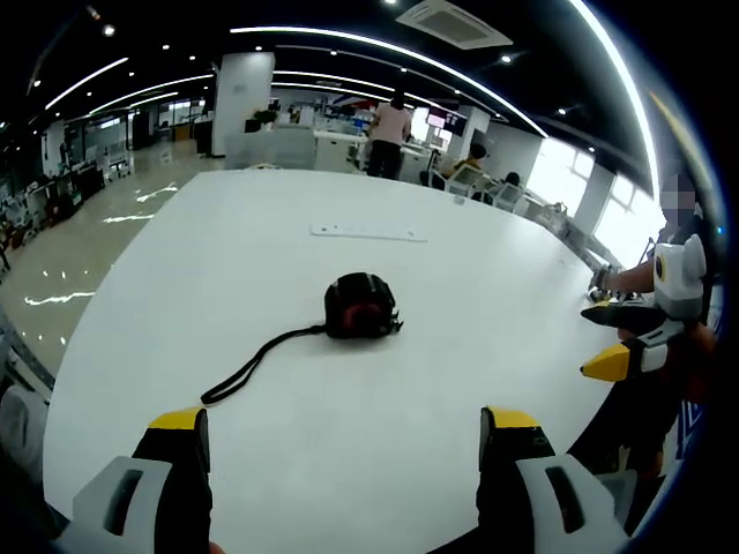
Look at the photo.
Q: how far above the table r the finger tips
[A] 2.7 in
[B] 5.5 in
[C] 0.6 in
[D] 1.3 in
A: B
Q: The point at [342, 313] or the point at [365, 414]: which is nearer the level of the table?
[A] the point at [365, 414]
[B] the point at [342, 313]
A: A
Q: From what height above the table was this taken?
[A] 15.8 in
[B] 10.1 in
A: B
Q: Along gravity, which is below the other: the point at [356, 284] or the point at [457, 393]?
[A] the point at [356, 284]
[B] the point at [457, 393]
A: B
